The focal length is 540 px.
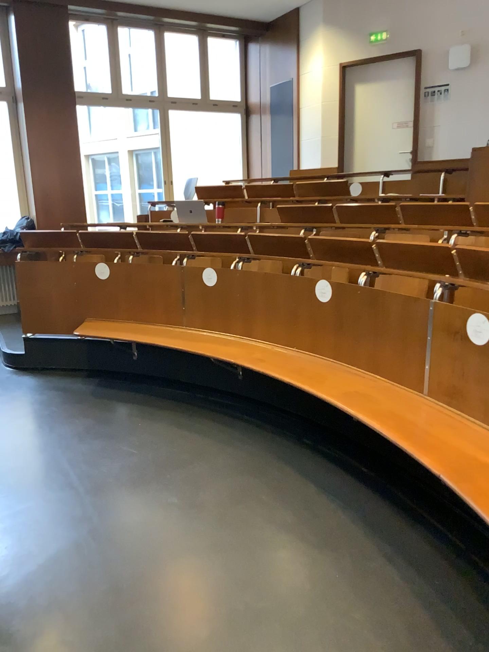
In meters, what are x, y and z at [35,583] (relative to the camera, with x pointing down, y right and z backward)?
(1.07, -0.84, -2.19)

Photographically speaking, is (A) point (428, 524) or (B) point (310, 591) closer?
(B) point (310, 591)

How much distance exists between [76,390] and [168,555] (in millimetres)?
2303

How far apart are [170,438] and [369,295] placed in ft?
5.03

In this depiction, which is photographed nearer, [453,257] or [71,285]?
[453,257]

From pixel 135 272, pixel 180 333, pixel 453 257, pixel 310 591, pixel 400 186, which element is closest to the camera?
pixel 310 591

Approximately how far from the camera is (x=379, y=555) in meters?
2.29

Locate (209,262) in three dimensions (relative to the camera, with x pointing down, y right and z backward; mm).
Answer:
(-426, -261, -4090)

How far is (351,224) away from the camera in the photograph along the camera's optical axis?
13.5 feet

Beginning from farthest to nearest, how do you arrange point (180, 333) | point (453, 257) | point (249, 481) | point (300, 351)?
1. point (180, 333)
2. point (300, 351)
3. point (249, 481)
4. point (453, 257)

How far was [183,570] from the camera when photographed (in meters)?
2.24

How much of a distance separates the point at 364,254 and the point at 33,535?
231cm

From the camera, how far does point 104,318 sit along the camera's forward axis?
4.66m

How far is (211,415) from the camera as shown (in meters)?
3.82

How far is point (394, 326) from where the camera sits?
2.90m

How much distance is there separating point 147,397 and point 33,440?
0.95 meters

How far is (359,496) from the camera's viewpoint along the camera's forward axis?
273 cm

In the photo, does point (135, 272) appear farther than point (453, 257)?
Yes

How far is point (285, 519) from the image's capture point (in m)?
2.57

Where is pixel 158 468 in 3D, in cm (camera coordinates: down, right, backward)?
(85, -49, -307)

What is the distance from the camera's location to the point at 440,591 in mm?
2078

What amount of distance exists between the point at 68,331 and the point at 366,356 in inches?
113

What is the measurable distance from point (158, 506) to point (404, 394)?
1369 millimetres
